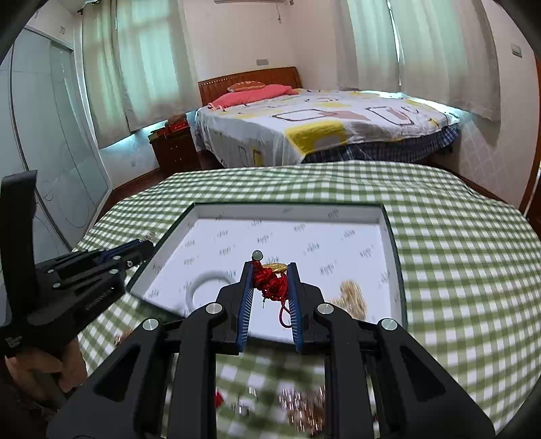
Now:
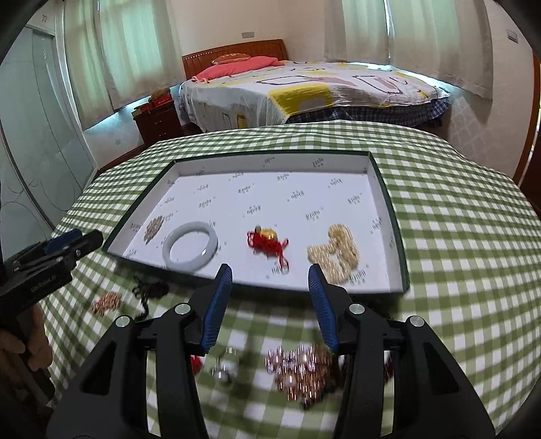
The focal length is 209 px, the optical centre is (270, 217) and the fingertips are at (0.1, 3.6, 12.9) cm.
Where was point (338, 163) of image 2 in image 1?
[352, 214]
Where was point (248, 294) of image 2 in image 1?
[265, 344]
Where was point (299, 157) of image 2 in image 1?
[315, 209]
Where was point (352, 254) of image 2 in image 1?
[360, 309]
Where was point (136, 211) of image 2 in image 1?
[158, 252]
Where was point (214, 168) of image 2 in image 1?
[233, 214]
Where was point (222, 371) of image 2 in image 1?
[242, 407]
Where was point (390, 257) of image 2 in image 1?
[395, 310]
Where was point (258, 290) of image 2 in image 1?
[275, 343]
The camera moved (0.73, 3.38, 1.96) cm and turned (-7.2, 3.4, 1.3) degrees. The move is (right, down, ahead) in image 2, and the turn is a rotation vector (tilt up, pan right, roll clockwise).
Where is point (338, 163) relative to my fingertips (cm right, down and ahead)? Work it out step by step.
Match in image 1: (352, 214)
Lens distortion: too large to triangulate
Depth by eye ≈ 28.5 cm
Right of the camera ≈ 9.9 cm
Down from the camera ≈ -7.9 cm
Offset = (right, down, depth) - fingertips = (9.9, -7.9, 28.5) - (0.1, 3.6, 12.9) = (9.8, -11.5, 15.6) cm
Between the fingers? no
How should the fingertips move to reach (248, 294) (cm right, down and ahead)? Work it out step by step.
Match in image 1: (265, 344)
Lens distortion: too large to triangulate
Depth by eye ≈ 17.2 cm
Right of the camera ≈ -1.9 cm
Down from the camera ≈ 6.7 cm
Offset = (right, down, depth) - fingertips = (-1.9, 6.7, 17.2) - (0.1, 3.6, 12.9) = (-2.0, 3.1, 4.3) cm
Between the fingers? no
